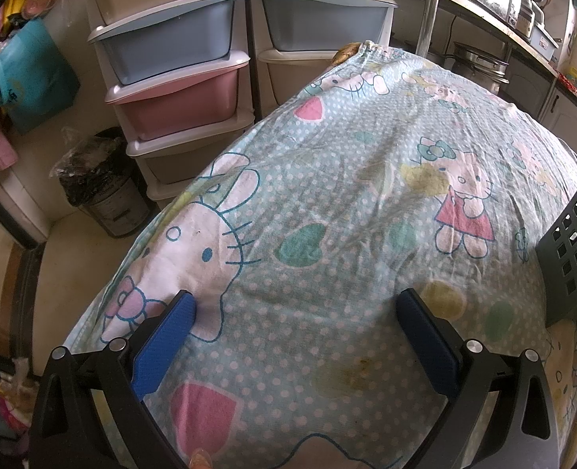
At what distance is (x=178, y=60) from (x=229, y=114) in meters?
0.192

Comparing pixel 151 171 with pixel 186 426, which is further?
pixel 151 171

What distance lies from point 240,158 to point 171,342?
0.383 ft

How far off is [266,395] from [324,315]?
4.1 cm

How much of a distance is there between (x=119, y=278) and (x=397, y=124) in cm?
23.3

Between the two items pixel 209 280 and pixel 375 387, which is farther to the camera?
pixel 209 280

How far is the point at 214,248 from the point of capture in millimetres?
117

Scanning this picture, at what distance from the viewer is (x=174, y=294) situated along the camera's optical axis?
0.338 feet

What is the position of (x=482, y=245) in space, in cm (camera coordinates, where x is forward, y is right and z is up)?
(11.5, 11.9, -0.8)

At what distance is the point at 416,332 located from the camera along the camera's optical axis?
0.083m

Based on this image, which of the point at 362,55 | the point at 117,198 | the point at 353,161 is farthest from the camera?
the point at 117,198

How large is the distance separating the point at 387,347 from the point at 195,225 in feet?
0.359

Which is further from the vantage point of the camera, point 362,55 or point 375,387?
point 362,55

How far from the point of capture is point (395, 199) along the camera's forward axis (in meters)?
0.133

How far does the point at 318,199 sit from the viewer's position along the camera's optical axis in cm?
13.3

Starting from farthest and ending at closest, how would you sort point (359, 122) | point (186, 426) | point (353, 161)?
point (359, 122)
point (353, 161)
point (186, 426)

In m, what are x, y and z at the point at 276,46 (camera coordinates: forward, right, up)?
(0.425, -0.028, 0.416)

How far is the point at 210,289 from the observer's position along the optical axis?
0.106 metres

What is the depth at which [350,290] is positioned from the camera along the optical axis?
0.104 metres

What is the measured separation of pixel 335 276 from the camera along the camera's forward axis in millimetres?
108

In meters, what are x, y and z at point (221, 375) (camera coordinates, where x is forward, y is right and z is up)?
(0.083, -0.027, -0.056)

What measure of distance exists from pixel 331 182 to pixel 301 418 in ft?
0.401

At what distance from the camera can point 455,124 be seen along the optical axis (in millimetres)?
196
